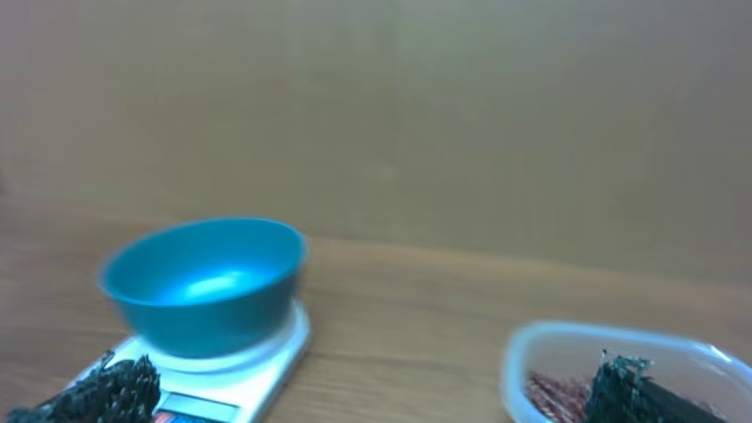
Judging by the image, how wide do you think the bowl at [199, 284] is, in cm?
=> 14cm.
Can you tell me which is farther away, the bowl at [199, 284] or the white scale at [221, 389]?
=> The bowl.
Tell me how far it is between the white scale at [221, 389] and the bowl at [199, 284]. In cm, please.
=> 14cm.
